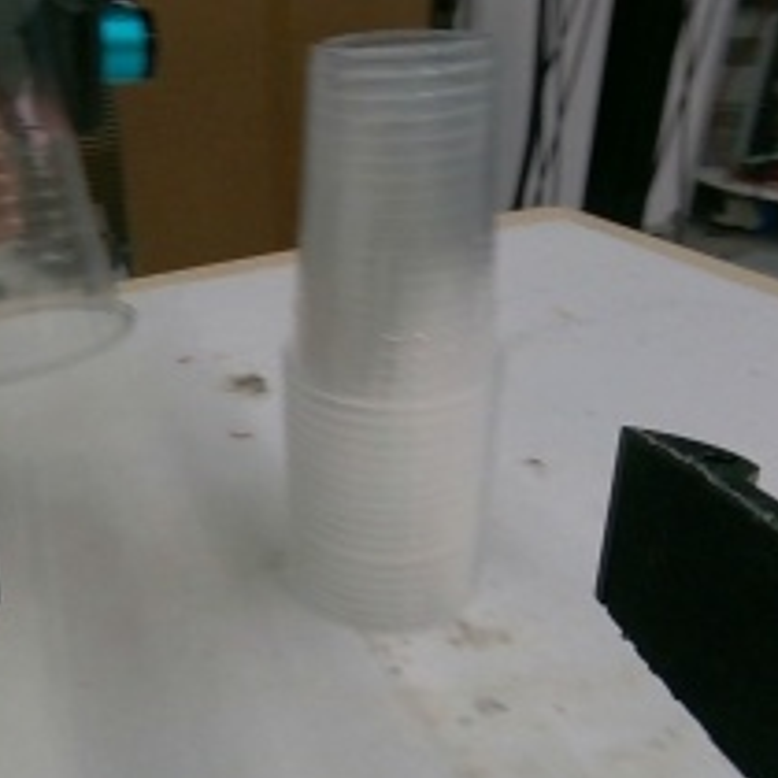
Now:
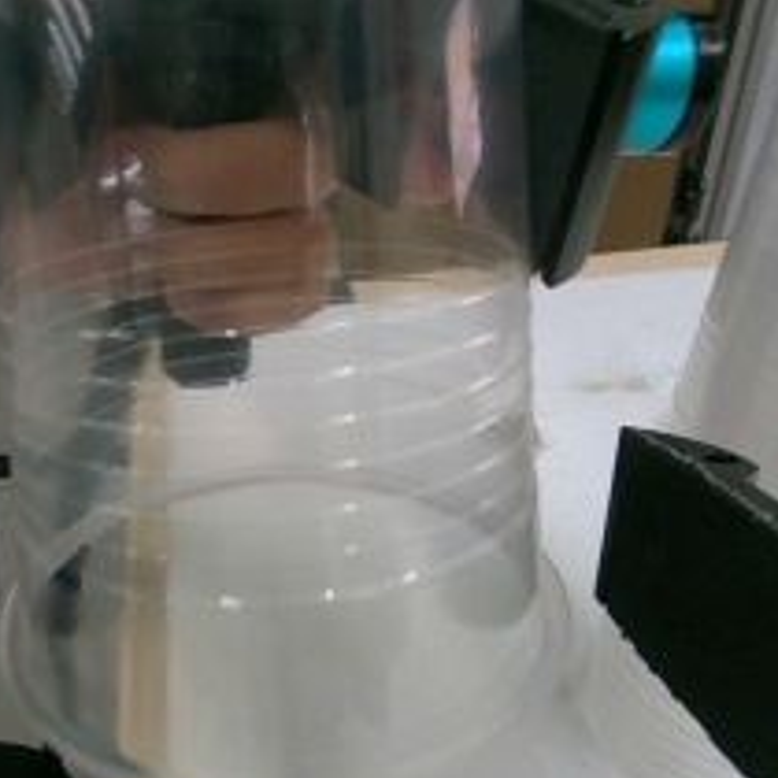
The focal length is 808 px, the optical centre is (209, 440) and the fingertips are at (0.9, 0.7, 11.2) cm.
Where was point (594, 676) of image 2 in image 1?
[292, 549]
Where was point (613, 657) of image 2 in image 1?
[305, 533]
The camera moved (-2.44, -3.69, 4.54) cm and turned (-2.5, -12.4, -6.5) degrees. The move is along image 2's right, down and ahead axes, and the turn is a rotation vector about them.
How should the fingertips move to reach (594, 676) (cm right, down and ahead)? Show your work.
Same point in image 1: (292, 549)
Lens distortion: small
Without the rotation = (292, 549) rotated by (2.5, 12.4, 6.5) degrees = (463, 537)
Disparity in y = 537 - 676 = -139 px
Pixels from centre = 537 - 440 = 97 px
Depth = (focal length × move down - pixels from centre × move ahead) / disparity = (808 × (-3.69) - 97 × 4.54) / (-139) = (-2981.52 - 440.38) / (-139) = -3421.9 / (-139) = 24.6 cm
Right of the camera = (x - centre x) × depth / focal length = (594 - 209) × 24.6 / 808 = 11.7 cm
Down from the camera = (y - centre y) × depth / focal length = (676 - 440) × 24.6 / 808 = 7.2 cm
From the fingertips = (right, down, depth) - fingertips = (11.7, 7.2, 24.6) - (0.9, 0.7, 11.2) = (10.8, 6.5, 13.4) cm
If I closed now, would that point be between the fingertips? no
